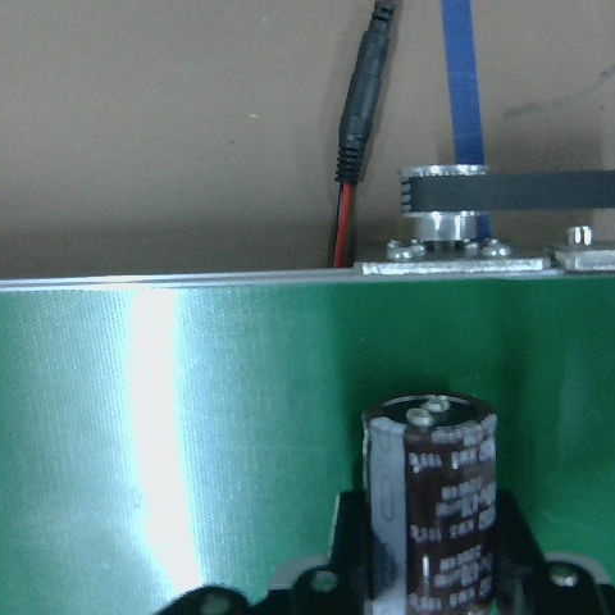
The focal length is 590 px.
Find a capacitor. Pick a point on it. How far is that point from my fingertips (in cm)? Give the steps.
Where the fingertips would meet: pixel (425, 526), depth ≈ 16.0 cm
Capacitor: pixel (427, 442), depth ≈ 12.6 cm
Forward = object depth - fingertip depth = 12.6 - 16.0 = -3.4 cm
Right of the fingertips ≈ -0.2 cm
Down from the fingertips ≈ -3.0 cm
Total distance = √(forward² + right² + down²) = √((-3.4)² + (-0.2)² + (-3.0)²) = 4.5 cm
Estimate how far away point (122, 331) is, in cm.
15.4
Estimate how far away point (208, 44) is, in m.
0.205
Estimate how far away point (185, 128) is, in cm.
20.9
